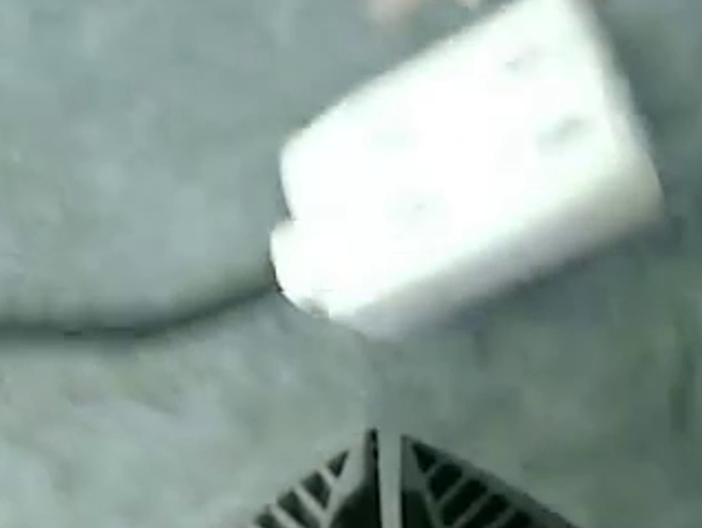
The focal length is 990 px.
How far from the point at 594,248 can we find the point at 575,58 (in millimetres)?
30

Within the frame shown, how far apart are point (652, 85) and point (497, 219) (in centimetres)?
4.0

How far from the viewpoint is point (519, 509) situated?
10.7cm

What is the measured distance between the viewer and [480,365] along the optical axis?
0.153 meters

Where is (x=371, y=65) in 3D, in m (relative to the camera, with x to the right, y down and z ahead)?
(0.004, -0.034, 0.170)

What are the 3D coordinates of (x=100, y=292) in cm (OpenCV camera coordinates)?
(-4.3, 0.5, 17.9)

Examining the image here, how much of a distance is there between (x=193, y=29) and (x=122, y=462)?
3.00 inches

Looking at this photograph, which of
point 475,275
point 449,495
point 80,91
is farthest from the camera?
point 80,91

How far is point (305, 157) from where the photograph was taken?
5.85 inches

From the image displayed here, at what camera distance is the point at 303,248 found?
0.147 m

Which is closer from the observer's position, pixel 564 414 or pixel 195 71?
pixel 564 414

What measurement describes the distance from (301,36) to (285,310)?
4.8cm

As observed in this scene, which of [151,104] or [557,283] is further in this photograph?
[151,104]

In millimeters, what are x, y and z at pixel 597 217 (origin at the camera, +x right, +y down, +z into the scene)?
(33, -6, 133)

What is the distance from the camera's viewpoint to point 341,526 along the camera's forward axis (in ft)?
0.352

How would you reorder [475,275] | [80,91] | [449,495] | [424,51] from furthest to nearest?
[80,91] → [424,51] → [475,275] → [449,495]

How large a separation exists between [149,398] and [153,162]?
4.1 cm

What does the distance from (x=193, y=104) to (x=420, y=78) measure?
53 mm

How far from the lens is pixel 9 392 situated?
0.181 m

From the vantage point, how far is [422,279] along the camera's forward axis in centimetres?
13.8

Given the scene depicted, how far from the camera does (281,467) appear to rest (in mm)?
160

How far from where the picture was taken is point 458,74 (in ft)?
0.461

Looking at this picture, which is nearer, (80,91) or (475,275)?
(475,275)
